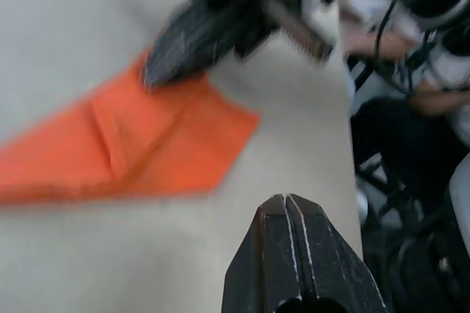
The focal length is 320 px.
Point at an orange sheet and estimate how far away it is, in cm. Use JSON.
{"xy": [125, 141], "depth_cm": 14.8}
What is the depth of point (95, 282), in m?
0.113
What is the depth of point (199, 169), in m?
0.163
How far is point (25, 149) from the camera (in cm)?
12.6
